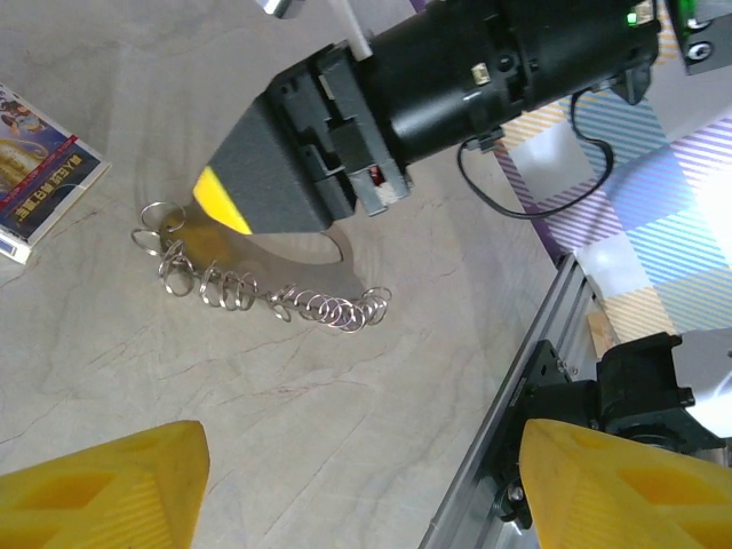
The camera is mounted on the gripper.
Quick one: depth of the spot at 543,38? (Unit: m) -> 0.157 m.
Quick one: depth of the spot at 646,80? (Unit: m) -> 0.168 m.
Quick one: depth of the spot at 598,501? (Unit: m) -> 0.066 m.
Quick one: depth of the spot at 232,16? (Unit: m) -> 0.334 m.
